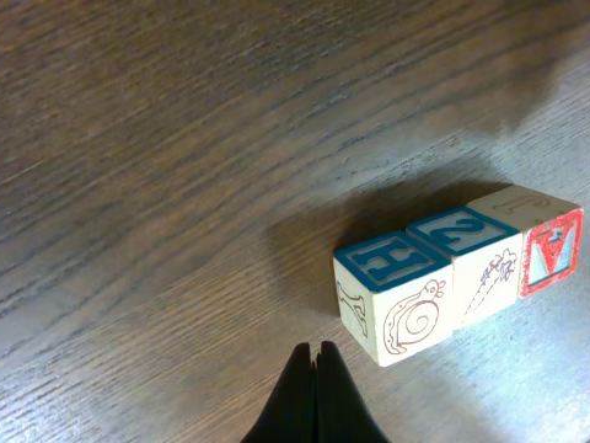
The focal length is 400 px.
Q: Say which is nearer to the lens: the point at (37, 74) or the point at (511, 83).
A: the point at (37, 74)
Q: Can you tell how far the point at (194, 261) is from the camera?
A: around 0.127 m
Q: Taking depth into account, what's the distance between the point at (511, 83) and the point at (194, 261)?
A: around 0.133 m
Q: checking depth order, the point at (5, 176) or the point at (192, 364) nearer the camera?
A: the point at (5, 176)
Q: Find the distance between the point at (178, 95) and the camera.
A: around 0.109 m
